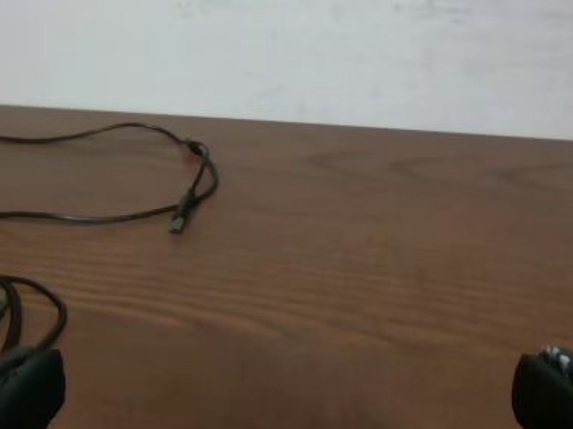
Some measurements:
Please give distance of the spot at (136, 206) from the white wall @ (414, 2). -> 362 mm
Tell me the distance from the viewpoint to the white wall @ (414, 2). -> 528 mm
For this image, determine the depth of the spot at (129, 11). -> 577 mm
distance the spot at (129, 11) and the spot at (413, 231) -> 416 mm
Is the spot at (135, 17) more distant from the camera than 1000 mm? (Y/N) -> N
Roughly how much farther back than the spot at (136, 206) is the spot at (439, 107)? -> 132 mm
Along the viewing direction, how far away is the spot at (413, 231)? -> 426 mm
